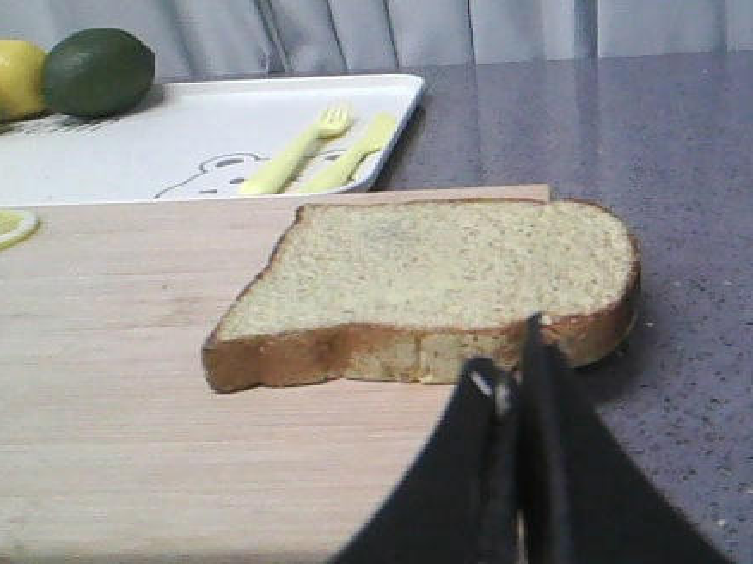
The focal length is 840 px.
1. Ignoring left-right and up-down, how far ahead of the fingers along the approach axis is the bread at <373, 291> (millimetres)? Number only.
165
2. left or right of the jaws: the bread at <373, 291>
left
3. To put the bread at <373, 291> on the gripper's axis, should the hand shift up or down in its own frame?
down
